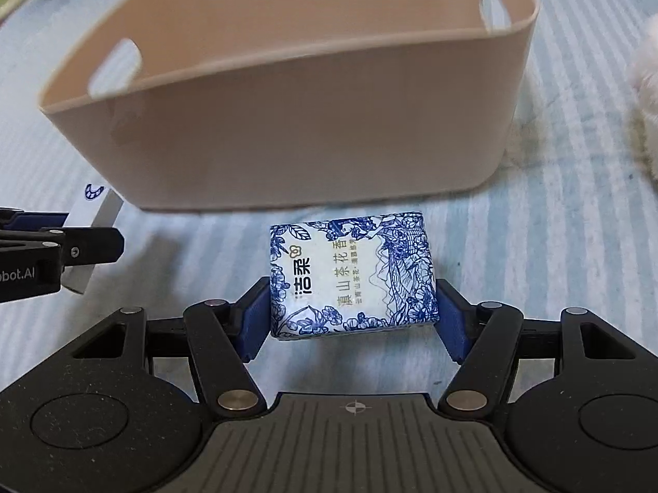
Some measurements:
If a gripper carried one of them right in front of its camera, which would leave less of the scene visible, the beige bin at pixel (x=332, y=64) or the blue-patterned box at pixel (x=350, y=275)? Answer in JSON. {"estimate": "the beige bin"}
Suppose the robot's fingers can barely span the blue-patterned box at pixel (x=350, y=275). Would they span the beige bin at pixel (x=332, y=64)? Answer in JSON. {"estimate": "no"}
